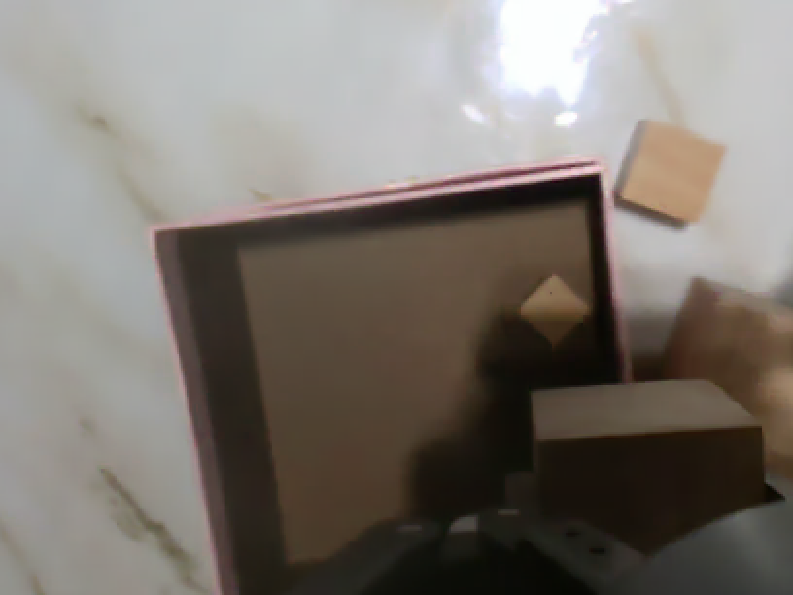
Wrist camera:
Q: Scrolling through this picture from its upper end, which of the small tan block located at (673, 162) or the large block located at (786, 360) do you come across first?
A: the small tan block
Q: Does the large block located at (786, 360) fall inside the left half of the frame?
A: no
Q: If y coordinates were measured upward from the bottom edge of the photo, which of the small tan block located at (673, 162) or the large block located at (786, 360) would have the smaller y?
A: the large block
